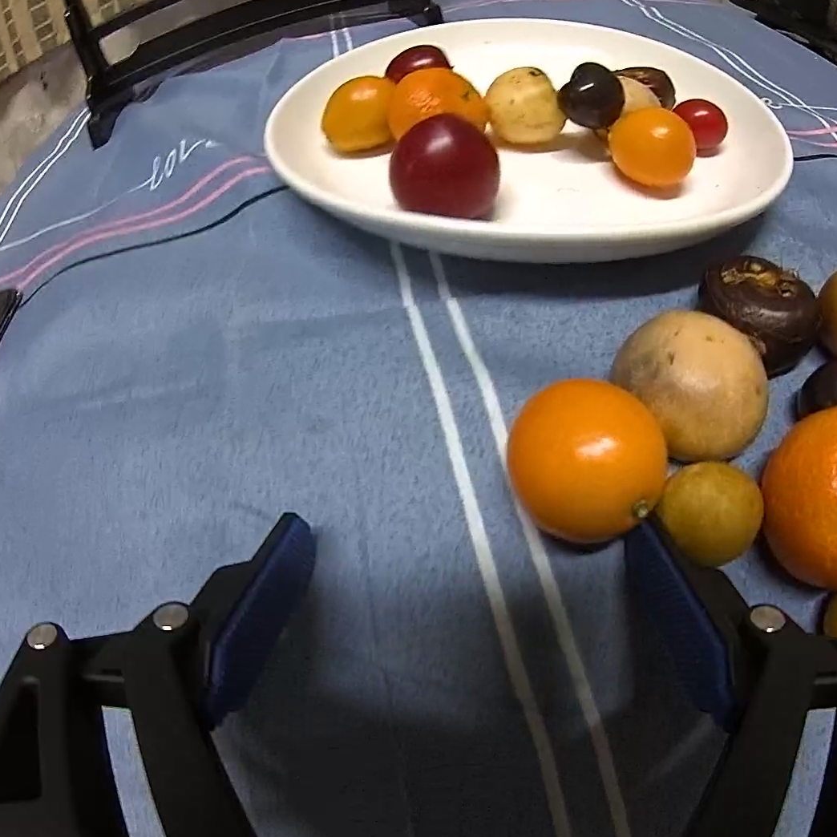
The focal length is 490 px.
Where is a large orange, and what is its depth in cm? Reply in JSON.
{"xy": [585, 444], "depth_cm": 9.9}
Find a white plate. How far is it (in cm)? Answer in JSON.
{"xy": [563, 205], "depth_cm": 18.8}
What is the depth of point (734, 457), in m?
0.116
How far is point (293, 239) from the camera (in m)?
0.193
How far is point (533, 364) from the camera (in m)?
0.150
